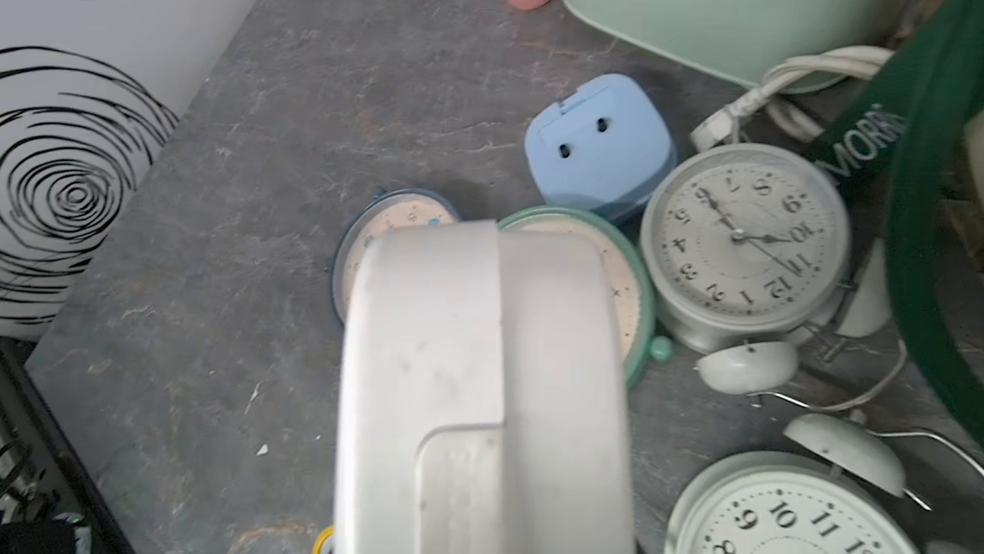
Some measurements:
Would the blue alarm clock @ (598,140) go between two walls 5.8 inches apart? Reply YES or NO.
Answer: YES
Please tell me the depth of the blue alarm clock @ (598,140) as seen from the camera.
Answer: 13.6 inches, roughly.
